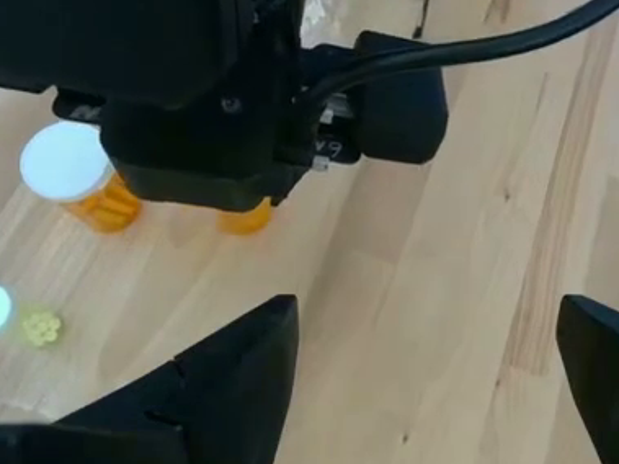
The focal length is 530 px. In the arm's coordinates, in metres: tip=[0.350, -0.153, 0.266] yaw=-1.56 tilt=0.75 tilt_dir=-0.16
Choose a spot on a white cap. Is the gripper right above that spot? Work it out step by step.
White cap: at (66, 164)
Spot straight below the gripper: (331, 412)
Gap right in the image ≈ -0.152 m
Gap up in the image ≈ 0.116 m
Image right, in the arm's axes = (cos(yaw), sin(yaw)) = (cos(-1.56), sin(-1.56)) = (0.011, -1.000)
Image up, in the arm's axes = (-sin(yaw), cos(yaw)) = (1.000, 0.011)
Move = gap right × image right + gap up × image up = -0.152 × (0.011, -1.000) + 0.116 × (1.000, 0.011) = (0.114, 0.153) m
New position = tip + move = (0.350, -0.153) + (0.114, 0.153) = (0.464, 0.000) m
Length of the move = √(0.114² + 0.153²) = 0.191 m
Lined up (within 0.02 m)? 0.191 ≥ 0.02, so no
